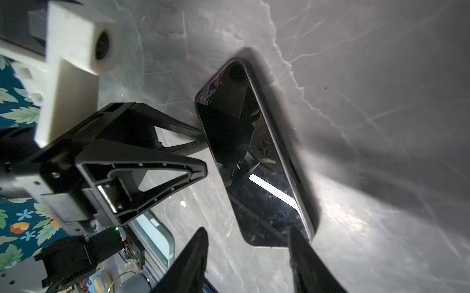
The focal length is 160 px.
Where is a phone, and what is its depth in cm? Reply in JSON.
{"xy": [262, 182], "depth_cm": 14.0}
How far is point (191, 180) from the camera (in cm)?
14.8
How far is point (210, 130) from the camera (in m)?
0.164
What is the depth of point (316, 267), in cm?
6.1
